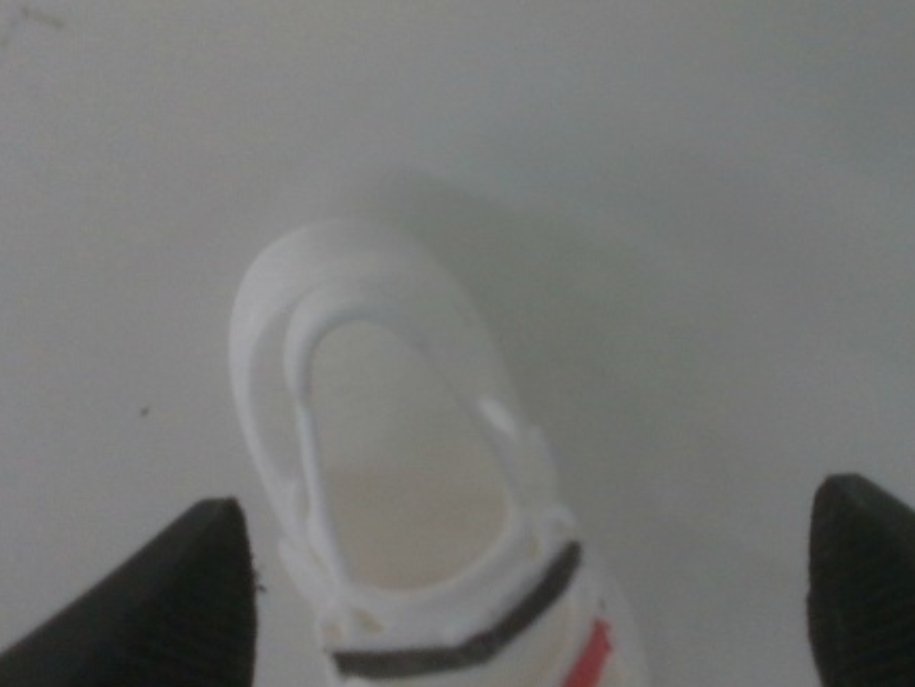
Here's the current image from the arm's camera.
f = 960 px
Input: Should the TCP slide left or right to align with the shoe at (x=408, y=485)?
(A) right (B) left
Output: B
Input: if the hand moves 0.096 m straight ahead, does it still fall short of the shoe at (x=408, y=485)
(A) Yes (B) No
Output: B
